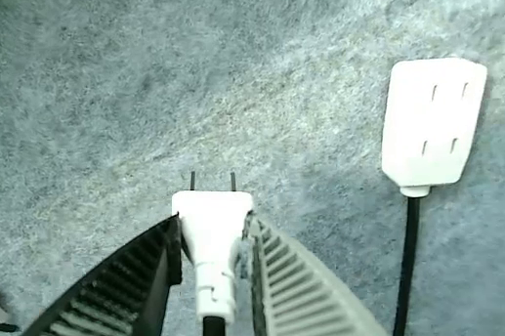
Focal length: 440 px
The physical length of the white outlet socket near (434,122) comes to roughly 2 inches.
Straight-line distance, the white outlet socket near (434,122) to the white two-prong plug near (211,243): 4 inches.
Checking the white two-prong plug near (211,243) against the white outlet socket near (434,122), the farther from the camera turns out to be the white outlet socket.
